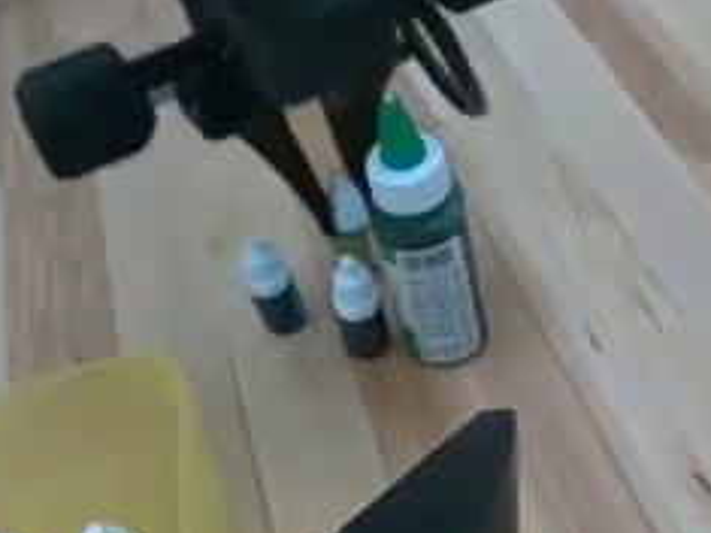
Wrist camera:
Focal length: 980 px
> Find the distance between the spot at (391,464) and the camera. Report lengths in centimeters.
36.9
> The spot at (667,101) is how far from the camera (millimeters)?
475
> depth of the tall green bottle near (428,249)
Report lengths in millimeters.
346
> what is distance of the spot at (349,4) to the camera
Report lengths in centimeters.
30.8
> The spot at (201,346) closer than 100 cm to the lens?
yep
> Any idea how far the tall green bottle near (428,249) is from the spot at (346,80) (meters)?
0.065
